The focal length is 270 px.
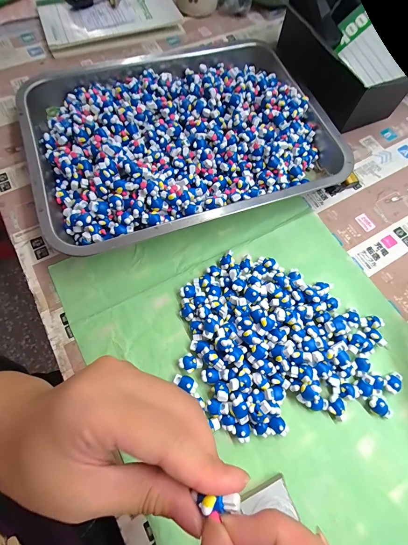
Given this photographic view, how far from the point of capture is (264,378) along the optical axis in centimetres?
24.3

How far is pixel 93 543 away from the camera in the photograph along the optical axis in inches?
9.14

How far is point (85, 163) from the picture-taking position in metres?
0.28

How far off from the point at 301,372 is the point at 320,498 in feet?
0.32

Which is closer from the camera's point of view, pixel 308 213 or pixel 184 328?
pixel 184 328

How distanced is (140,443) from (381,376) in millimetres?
241

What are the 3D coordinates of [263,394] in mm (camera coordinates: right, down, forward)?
(53, 108, 241)

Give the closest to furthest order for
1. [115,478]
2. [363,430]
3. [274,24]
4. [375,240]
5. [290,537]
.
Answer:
1. [290,537]
2. [115,478]
3. [363,430]
4. [375,240]
5. [274,24]

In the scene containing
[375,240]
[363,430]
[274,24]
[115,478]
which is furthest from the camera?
[274,24]

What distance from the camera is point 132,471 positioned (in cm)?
12.7

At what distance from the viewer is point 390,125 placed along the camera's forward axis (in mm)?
396

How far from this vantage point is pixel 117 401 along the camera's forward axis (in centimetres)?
11.8

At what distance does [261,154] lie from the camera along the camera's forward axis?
308mm

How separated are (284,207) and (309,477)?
0.27 metres

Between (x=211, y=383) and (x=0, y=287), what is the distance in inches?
46.12

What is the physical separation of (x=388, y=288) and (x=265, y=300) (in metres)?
0.15

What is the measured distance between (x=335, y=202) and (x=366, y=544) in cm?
33.1

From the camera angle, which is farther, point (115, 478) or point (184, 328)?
point (184, 328)

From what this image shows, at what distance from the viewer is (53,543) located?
0.19m

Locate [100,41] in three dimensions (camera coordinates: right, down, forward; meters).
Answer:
(-0.149, -0.334, 0.392)

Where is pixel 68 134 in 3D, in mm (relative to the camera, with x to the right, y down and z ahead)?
(-151, -153, 302)

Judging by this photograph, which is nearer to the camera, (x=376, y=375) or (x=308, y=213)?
(x=376, y=375)

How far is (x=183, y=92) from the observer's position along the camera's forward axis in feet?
1.10
